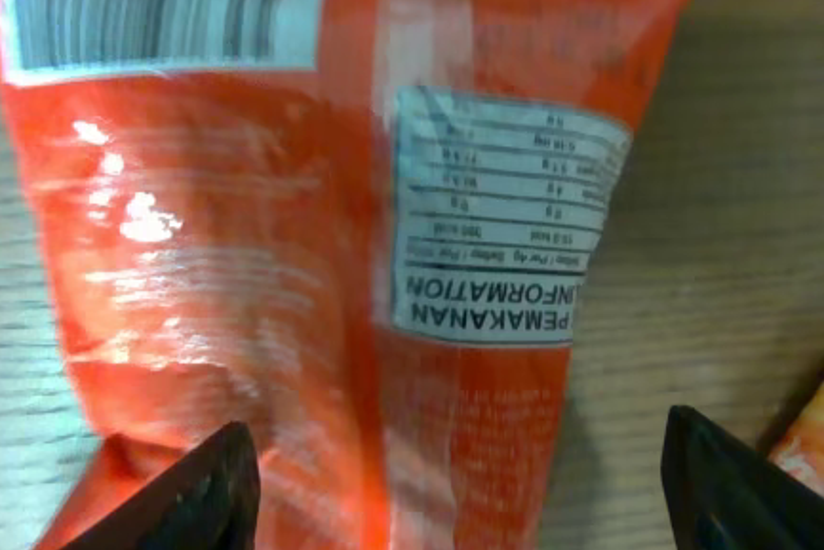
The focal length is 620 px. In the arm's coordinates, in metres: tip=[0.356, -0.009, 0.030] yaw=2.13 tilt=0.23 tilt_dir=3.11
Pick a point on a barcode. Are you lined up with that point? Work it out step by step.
Barcode: at (115, 8)
Spot straight below the gripper: (421, 360)
Gap right in the image ~ -0.046 m
Gap up in the image ~ 0.068 m
Image right, in the arm's axes = (cos(yaw), sin(yaw)) = (cos(2.13), sin(2.13)) = (-0.531, 0.848)
Image up, in the arm's axes = (-sin(yaw), cos(yaw)) = (-0.848, -0.531)
Move = gap right * image right + gap up * image up = -0.046 * (-0.531, 0.848) + 0.068 * (-0.848, -0.531) = (-0.033, -0.075) m
New position = tip + move = (0.356, -0.009) + (-0.033, -0.075) = (0.323, -0.084) m
Distance to move = sqrt((-0.033)**2 + (-0.075)**2) = 0.082 m
Lined up (within 0.02 m)? 0.082 >= 0.02, so no
